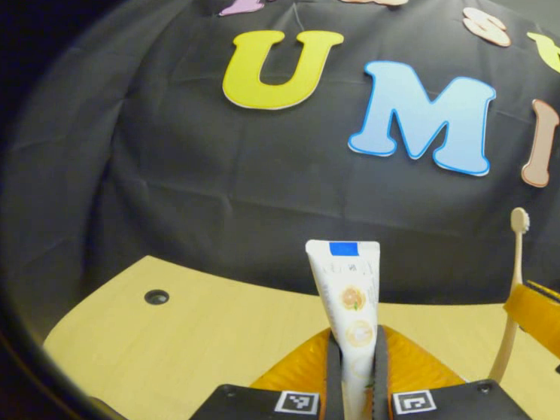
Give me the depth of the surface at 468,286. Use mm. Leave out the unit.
543
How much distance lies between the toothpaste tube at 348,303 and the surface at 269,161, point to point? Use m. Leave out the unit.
0.601
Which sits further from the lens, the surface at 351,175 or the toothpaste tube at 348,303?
surface at 351,175
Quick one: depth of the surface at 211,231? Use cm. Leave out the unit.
71.5
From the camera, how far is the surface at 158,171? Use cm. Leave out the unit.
74.5
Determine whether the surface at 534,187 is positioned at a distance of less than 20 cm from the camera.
Nope.
